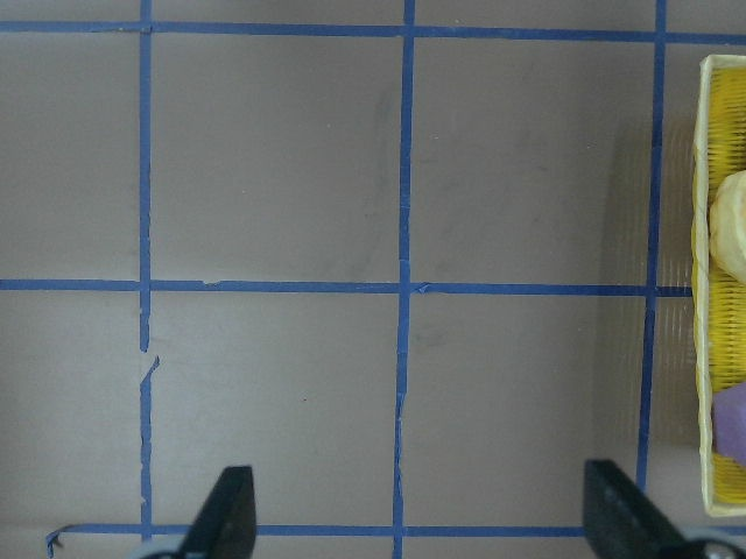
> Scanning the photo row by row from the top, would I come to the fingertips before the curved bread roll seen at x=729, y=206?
No.
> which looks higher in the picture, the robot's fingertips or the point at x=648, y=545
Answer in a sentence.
In the picture, the robot's fingertips appear higher than the point at x=648, y=545.
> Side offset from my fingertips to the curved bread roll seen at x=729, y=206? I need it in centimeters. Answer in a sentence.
Measured sideways from the fingers, the position of the curved bread roll seen at x=729, y=206 is 29.1 cm to the right.
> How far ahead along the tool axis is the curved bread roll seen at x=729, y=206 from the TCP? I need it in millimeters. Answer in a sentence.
Ignoring sideways offset, the curved bread roll seen at x=729, y=206 is ahead of the fingertips along the tool axis by 320 mm.
